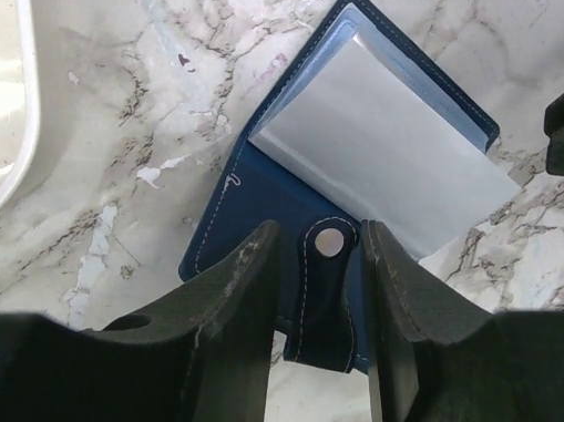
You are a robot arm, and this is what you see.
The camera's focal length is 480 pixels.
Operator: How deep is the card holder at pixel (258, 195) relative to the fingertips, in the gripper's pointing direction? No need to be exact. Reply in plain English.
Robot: 0.03 m.
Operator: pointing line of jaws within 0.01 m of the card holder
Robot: Nope
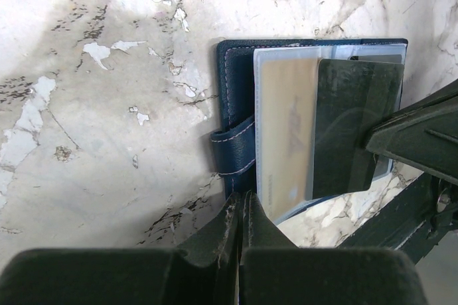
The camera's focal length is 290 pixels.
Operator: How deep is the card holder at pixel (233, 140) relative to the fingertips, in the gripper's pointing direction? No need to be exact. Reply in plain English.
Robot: 0.01 m.
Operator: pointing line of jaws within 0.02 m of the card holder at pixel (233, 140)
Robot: Nope
